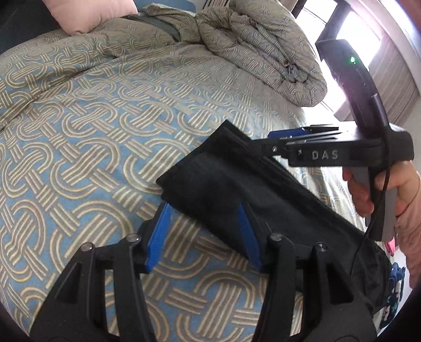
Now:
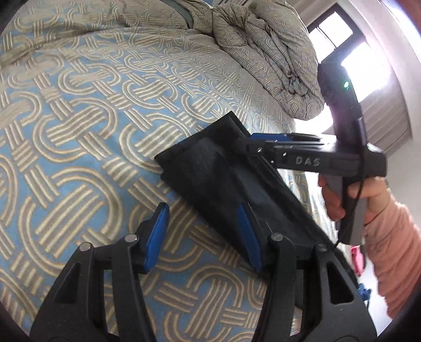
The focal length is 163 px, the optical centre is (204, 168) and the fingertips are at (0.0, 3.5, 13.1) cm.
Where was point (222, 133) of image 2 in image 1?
[219, 144]
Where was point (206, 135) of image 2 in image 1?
[204, 149]
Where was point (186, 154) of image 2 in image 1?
[181, 173]
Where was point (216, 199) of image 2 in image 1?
[217, 209]
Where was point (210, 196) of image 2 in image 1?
[210, 207]
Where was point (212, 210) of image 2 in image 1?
[215, 219]
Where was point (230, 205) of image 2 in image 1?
[231, 212]
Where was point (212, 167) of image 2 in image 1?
[208, 181]
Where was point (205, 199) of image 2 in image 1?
[206, 211]
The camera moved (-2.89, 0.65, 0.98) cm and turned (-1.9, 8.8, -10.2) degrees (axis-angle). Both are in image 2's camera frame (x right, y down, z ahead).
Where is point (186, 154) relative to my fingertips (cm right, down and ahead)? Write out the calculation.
Match in image 1: (181, 173)
Lens distortion: small
Corrected for the turn = (181, 173) rotated by (1.9, -8.8, 10.2) degrees = (155, 161)
Disparity in x = 155 − 186 = -31 px
Pixels from centre = 155 − 204 = -49 px
Depth = (focal length × move right − pixels from centre × move ahead) ÷ disparity = (163 × (-2.89) − (-49) × 0.98) ÷ (-31) = (-471.07 − (-48.02)) ÷ (-31) = -423.05 ÷ (-31) = 13.6 cm
Right of the camera = (x − centre x) × depth ÷ focal length = (186 − 204) × 13.6 ÷ 163 = -1.5 cm
Down from the camera = (y − centre y) × depth ÷ focal length = (154 − 168) × 13.6 ÷ 163 = -1.2 cm
From the fingertips = (right, down, depth) − fingertips = (-1.5, -1.2, 13.6) − (0.0, 3.5, 13.1) = (-1.5, -4.7, 0.5) cm
Between the fingers? no
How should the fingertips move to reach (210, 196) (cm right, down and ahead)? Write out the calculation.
Match in image 1: (210, 207)
Lens distortion: small
Corrected for the turn = (210, 207) rotated by (1.9, -8.8, 10.2) degrees = (178, 200)
Disparity in x = 178 − 210 = -32 px
Pixels from centre = 178 − 204 = -26 px
Depth = (focal length × move right − pixels from centre × move ahead) ÷ disparity = (163 × (-2.89) − (-26) × 0.98) ÷ (-32) = (-471.07 − (-25.48)) ÷ (-32) = -445.59 ÷ (-32) = 13.9 cm
Right of the camera = (x − centre x) × depth ÷ focal length = (210 − 204) × 13.9 ÷ 163 = 0.5 cm
Down from the camera = (y − centre y) × depth ÷ focal length = (196 − 168) × 13.9 ÷ 163 = 2.4 cm
From the fingertips = (right, down, depth) − fingertips = (0.5, 2.4, 13.9) − (0.0, 3.5, 13.1) = (0.5, -1.1, 0.8) cm
Between the fingers? maybe
